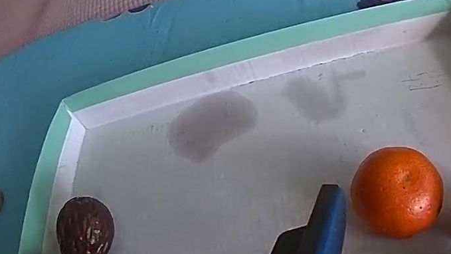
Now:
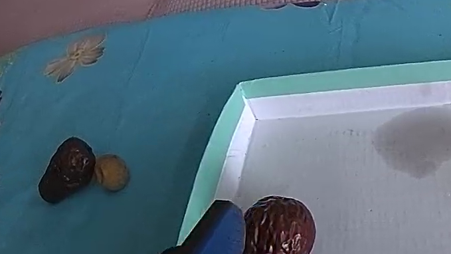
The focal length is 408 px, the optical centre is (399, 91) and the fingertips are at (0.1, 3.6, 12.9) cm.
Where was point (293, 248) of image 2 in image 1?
[90, 240]
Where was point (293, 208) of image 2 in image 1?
[89, 205]
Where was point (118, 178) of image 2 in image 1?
out of view
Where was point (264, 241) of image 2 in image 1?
[68, 237]
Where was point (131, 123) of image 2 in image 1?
[3, 150]
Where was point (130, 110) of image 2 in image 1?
[2, 138]
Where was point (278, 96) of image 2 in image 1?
[96, 105]
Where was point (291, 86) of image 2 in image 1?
[103, 93]
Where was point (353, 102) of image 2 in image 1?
[153, 99]
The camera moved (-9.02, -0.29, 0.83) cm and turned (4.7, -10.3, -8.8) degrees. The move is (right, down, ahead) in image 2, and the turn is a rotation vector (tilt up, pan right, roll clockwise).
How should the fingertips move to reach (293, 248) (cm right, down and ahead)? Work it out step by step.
In image 1: (90, 240)
Lens distortion: too large to triangulate
Depth by eye ≈ 16.2 cm
Right of the camera ≈ -4.6 cm
Down from the camera ≈ 6.7 cm
From the fingertips = (right, down, depth) − fingertips = (-4.6, 6.7, 16.2) − (0.1, 3.6, 12.9) = (-4.7, 3.1, 3.3) cm
Would the fingertips close on that exact spot? no
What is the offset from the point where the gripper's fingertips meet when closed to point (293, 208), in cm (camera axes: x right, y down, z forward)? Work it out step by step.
In image 1: (89, 205)
Lens distortion: too large to triangulate
Depth by eye ≈ 17.1 cm
Right of the camera ≈ -4.7 cm
Down from the camera ≈ 5.2 cm
From the fingertips = (right, down, depth) − fingertips = (-4.7, 5.2, 17.1) − (0.1, 3.6, 12.9) = (-4.8, 1.6, 4.2) cm
Would the fingertips close on that exact spot? no
